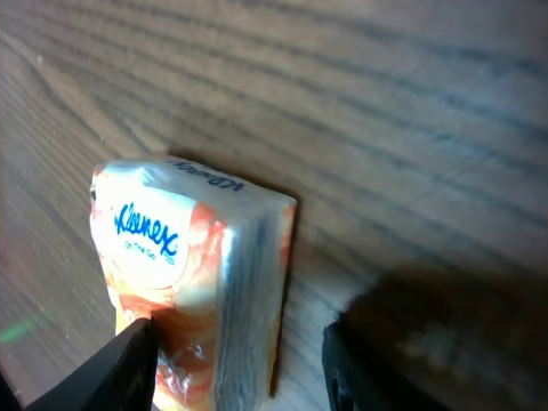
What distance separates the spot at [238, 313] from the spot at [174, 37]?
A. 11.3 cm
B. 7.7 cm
B

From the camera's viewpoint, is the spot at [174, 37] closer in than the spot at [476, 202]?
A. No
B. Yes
A

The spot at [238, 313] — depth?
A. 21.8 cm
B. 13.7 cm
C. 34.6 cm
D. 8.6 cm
D

